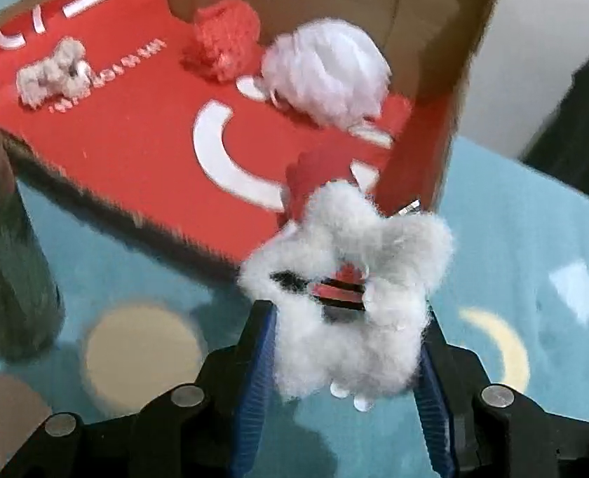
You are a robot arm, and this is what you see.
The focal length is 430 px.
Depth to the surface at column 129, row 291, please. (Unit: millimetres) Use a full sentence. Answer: The z-distance from the camera to the surface at column 129, row 291 is 212 millimetres.
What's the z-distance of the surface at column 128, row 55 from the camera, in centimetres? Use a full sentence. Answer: The distance between the lens and the surface at column 128, row 55 is 34.8 centimetres.
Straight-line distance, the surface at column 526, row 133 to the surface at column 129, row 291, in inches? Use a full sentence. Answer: The vector from the surface at column 526, row 133 to the surface at column 129, row 291 has a length of 50.9 inches.
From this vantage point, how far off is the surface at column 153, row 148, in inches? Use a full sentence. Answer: Measured from the camera, the surface at column 153, row 148 is 10.8 inches away.
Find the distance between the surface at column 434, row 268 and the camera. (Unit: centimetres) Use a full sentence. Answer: The range from the camera to the surface at column 434, row 268 is 10.1 centimetres.
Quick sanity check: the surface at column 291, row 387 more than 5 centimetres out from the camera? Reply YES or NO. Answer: YES
